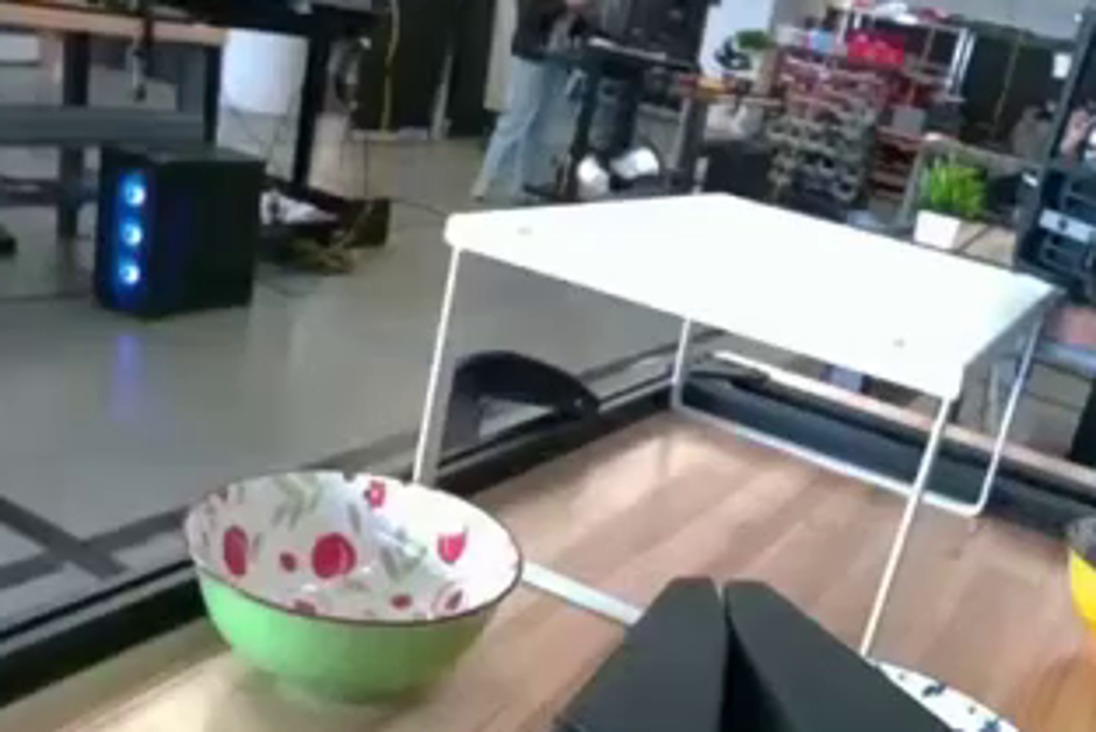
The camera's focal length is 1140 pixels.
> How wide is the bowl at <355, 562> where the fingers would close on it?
10.9 cm.
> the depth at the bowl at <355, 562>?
45.8 cm.
